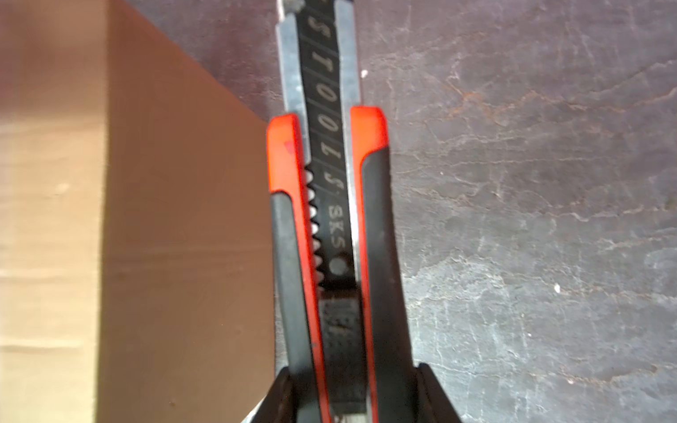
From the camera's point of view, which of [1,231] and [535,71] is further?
[535,71]

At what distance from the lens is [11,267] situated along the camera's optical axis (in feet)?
0.428

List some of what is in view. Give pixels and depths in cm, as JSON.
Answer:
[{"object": "express box", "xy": [43, 232], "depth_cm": 12.8}, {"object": "knife", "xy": [332, 187], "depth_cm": 7.5}]

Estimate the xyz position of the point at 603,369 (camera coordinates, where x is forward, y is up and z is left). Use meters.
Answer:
(0.215, -0.110, -0.197)

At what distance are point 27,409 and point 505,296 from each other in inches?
11.04

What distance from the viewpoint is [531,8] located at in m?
0.248

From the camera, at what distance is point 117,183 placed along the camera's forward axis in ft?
0.433

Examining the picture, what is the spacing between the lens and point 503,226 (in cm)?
23.9

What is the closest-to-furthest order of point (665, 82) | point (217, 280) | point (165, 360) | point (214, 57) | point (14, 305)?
point (14, 305) < point (165, 360) < point (217, 280) < point (665, 82) < point (214, 57)

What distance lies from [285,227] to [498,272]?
220mm

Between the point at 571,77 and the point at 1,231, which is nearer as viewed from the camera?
the point at 1,231

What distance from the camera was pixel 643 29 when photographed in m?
0.228

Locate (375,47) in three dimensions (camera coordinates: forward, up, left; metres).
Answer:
(0.276, 0.141, -0.034)

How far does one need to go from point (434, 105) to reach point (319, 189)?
22.0 cm

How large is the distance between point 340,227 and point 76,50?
143 mm

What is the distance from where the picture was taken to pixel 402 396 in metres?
0.076

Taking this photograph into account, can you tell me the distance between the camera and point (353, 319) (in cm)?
7.7

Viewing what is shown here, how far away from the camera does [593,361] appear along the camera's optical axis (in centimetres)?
21.7
